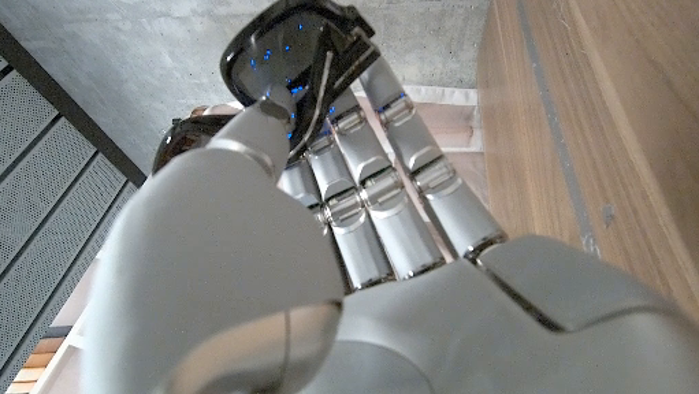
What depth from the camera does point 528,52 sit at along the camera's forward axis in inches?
18.41

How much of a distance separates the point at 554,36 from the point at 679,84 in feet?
0.71

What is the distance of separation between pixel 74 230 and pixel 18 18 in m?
0.73

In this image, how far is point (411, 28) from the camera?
80.5cm

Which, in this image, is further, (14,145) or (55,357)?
(14,145)

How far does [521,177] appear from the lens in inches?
17.75

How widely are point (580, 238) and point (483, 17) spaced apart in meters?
0.65

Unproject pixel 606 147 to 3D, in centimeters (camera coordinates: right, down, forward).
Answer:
(21.8, -3.9, 27.2)

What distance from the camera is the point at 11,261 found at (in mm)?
1029

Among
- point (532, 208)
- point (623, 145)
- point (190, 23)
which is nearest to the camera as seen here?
point (623, 145)

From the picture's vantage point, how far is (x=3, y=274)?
1.01m

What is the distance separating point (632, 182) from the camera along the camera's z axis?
238 millimetres

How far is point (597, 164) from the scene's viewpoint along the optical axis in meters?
0.28

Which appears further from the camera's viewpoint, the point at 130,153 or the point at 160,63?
the point at 130,153

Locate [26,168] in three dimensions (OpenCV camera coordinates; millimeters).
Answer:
(-1183, -94, 1055)

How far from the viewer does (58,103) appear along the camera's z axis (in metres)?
1.12

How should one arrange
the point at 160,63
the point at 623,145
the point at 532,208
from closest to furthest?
the point at 623,145, the point at 532,208, the point at 160,63

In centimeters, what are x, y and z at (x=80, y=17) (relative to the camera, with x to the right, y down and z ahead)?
(-81.9, -50.1, 89.4)

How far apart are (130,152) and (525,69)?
1582mm

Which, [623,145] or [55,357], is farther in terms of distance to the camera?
[55,357]

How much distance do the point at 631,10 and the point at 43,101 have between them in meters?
1.62

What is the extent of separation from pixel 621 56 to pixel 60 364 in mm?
899

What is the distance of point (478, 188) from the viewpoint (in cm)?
65.3
